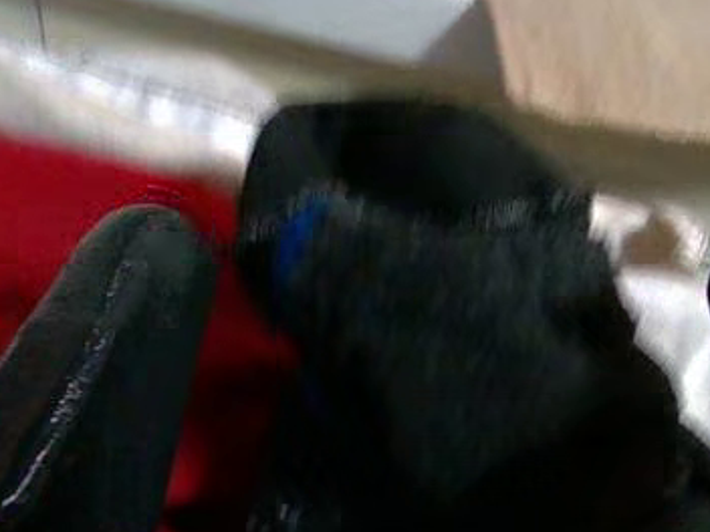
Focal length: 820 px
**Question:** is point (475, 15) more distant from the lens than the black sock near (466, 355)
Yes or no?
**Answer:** Yes.

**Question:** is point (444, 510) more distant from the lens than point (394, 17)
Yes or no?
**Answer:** No.

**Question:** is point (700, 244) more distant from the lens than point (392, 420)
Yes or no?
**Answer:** Yes.

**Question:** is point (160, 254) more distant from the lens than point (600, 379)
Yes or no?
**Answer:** No.

